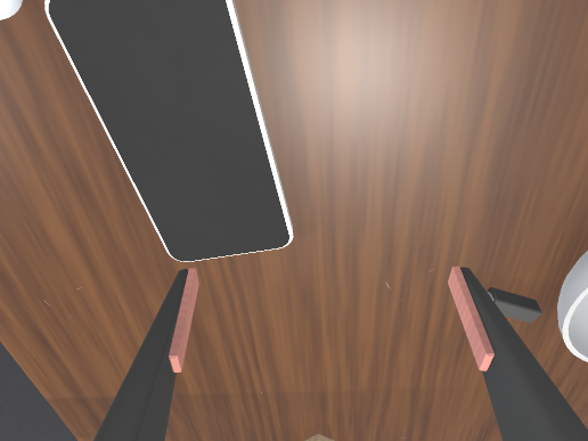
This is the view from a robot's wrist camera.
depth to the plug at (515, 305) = 0.282m.
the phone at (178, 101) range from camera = 0.196m.
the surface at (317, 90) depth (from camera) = 0.203m.
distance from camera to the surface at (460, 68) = 0.197m.
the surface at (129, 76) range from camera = 0.189m.
